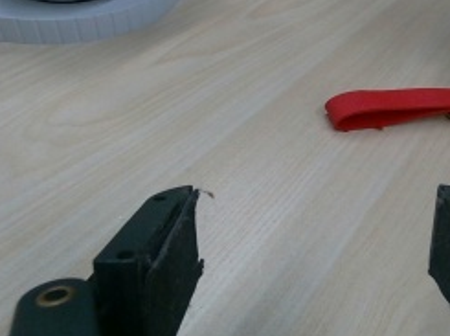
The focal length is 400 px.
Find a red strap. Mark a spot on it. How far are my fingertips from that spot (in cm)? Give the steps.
Where the fingertips would meet: pixel (316, 210), depth ≈ 11.4 cm
Red strap: pixel (362, 109), depth ≈ 21.7 cm
Forward = object depth - fingertip depth = 21.7 - 11.4 = 10.3 cm
Right of the fingertips ≈ 3.4 cm
Down from the fingertips ≈ -4.8 cm
Distance = √(forward² + right² + down²) = √(10.3² + 3.4² + (-4.8)²) = 11.9 cm
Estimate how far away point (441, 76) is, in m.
0.277
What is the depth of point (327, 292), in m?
0.161
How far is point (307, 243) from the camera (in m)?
0.174
